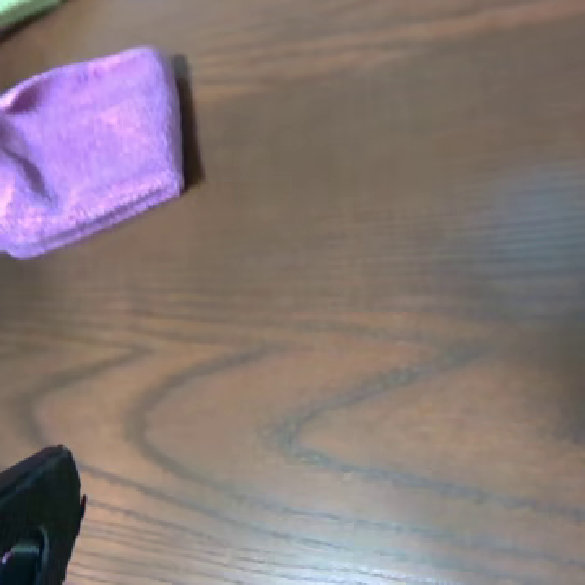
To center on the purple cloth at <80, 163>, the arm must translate left.
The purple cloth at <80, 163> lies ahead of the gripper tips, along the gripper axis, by 28.0 centimetres.
